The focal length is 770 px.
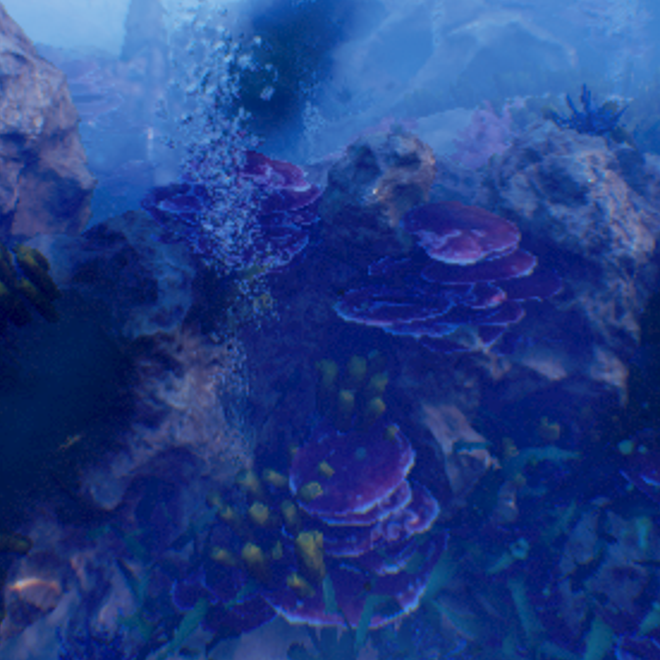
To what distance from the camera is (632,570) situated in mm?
6244

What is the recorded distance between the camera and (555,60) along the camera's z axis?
15.3 m

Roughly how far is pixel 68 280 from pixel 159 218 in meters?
0.85

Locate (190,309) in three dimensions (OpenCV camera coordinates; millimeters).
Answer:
(-1065, -191, 5828)

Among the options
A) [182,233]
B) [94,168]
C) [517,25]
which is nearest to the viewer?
[182,233]

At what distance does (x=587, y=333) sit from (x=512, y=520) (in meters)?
1.68

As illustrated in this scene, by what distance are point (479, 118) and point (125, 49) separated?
823 cm

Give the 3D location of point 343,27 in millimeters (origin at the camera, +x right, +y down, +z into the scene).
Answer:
(323, -7426, 17706)

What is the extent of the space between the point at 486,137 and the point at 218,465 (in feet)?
25.5

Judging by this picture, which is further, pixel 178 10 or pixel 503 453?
pixel 178 10

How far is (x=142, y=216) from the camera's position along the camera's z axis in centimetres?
613

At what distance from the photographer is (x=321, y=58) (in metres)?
16.9

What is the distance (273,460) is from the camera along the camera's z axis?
22.4ft

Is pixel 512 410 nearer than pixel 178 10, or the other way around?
pixel 512 410

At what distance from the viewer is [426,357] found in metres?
6.43

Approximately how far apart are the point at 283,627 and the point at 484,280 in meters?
2.99

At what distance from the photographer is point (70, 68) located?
1326 centimetres

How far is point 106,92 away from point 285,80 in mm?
3695

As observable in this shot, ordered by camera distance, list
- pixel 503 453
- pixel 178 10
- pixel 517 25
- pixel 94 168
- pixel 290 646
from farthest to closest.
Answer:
1. pixel 178 10
2. pixel 517 25
3. pixel 94 168
4. pixel 503 453
5. pixel 290 646

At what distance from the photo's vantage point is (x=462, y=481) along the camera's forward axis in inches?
255

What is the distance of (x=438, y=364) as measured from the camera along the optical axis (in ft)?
21.2

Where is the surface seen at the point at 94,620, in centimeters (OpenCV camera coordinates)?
(-163, 193, 567)

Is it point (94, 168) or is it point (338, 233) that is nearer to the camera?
point (338, 233)
